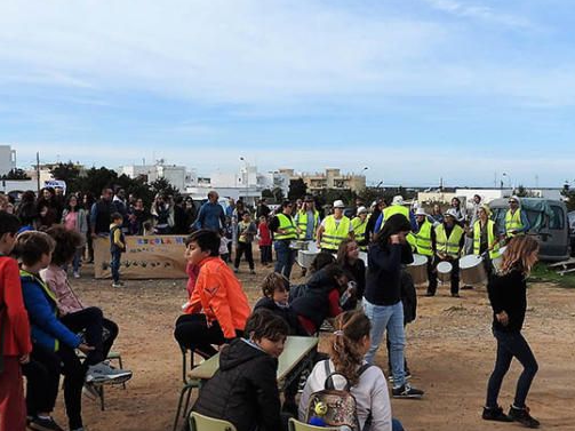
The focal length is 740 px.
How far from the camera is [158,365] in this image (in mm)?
7798

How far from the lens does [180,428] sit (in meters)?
5.66

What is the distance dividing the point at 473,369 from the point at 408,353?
94cm

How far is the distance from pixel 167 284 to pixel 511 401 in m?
8.65

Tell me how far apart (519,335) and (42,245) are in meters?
3.67

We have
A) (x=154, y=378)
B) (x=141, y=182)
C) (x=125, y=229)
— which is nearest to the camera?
(x=154, y=378)

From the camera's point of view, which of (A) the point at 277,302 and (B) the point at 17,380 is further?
(A) the point at 277,302

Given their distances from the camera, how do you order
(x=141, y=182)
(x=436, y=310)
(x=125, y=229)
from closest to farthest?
(x=436, y=310) → (x=125, y=229) → (x=141, y=182)

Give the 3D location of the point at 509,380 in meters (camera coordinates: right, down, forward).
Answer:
(2.19, 1.63, 7.21)

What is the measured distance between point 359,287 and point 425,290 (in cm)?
621

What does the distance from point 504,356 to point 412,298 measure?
64.8 inches

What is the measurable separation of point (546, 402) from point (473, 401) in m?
0.65

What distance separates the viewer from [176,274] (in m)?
14.7

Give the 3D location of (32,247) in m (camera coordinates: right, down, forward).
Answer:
(-1.68, 0.21, 4.90)

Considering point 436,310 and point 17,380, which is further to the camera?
point 436,310

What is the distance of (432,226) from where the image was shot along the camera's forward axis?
42.5 feet

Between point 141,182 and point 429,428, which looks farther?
point 141,182

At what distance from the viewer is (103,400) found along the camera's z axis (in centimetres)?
623

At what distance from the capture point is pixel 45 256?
4975 mm

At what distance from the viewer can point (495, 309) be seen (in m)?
5.88

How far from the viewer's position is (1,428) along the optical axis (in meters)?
4.50

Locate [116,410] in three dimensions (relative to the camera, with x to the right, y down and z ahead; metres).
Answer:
(-1.45, 1.65, 6.20)

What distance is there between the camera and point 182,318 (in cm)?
600
